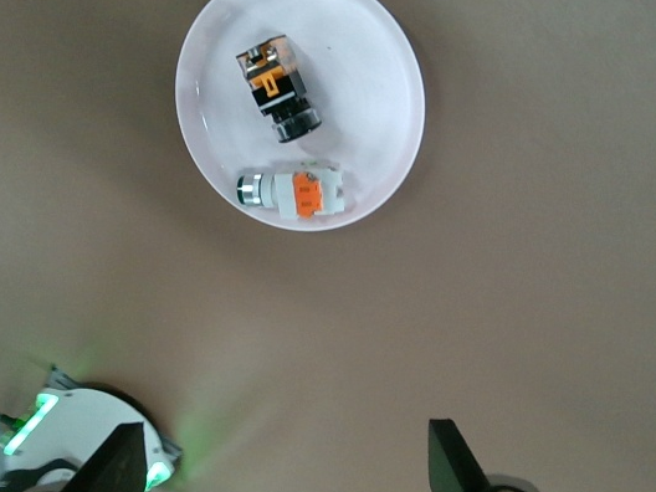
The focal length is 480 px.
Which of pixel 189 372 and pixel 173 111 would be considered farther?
pixel 189 372

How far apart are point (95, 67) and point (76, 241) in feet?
0.57

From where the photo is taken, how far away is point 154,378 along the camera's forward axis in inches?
20.96

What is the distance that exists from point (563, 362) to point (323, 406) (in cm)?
23.1

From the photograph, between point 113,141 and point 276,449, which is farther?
point 276,449

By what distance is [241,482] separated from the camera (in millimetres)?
583

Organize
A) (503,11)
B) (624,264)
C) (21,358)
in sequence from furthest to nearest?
(21,358) → (624,264) → (503,11)

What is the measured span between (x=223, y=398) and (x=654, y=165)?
446 mm

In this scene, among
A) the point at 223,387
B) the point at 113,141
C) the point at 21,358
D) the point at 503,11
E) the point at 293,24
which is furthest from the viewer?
the point at 21,358

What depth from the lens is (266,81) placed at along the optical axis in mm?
319

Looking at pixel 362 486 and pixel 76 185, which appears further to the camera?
pixel 362 486

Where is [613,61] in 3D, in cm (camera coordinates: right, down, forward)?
(17.9, -11.6, 30.5)

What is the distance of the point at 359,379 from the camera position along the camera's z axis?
18.33 inches

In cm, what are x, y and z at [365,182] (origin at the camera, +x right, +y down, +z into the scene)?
(2.9, -4.8, 36.8)

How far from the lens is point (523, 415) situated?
0.44m

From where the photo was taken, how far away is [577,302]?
15.00 inches

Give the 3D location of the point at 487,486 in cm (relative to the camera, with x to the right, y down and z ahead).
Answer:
(3.7, 5.6, 11.1)

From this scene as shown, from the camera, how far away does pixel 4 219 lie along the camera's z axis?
1.564 feet

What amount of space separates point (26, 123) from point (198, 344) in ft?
0.85

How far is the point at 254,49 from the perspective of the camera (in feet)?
1.03

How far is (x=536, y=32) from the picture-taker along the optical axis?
1.006 ft

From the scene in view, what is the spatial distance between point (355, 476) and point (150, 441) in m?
0.25

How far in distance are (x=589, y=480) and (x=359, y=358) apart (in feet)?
0.82
